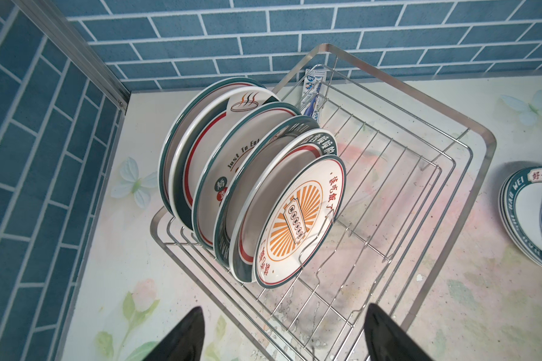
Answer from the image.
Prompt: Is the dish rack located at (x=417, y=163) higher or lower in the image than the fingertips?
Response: higher

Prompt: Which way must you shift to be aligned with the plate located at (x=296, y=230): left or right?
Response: right

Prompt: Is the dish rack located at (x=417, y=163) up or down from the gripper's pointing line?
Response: down

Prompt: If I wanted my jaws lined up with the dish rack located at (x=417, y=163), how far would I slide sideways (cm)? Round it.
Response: right 27 cm

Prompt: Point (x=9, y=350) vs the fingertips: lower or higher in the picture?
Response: lower

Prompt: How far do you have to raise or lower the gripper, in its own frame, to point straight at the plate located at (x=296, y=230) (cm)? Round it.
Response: down 7 cm

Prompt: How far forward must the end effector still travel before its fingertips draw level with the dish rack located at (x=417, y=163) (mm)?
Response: ~319 mm

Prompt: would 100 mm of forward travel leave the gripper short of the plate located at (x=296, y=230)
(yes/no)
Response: yes

